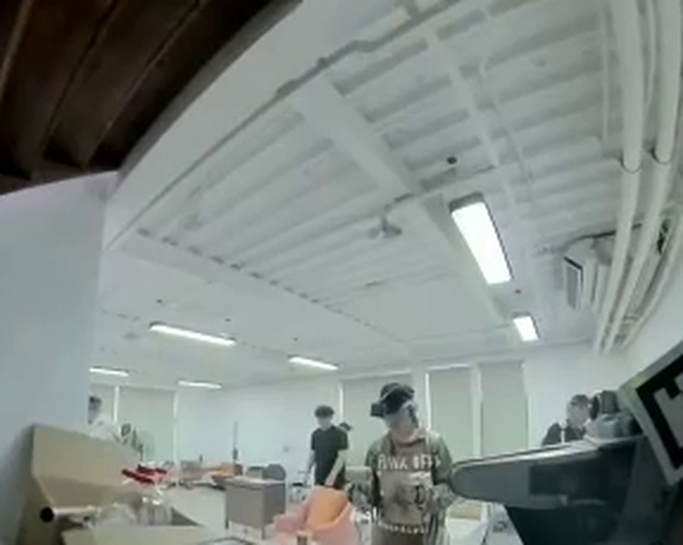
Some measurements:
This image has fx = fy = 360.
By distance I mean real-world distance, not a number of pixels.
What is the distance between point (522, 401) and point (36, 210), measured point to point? About 5.3 m.
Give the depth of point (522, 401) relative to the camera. About 4.6 m.
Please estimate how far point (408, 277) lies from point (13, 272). About 3.2 m.
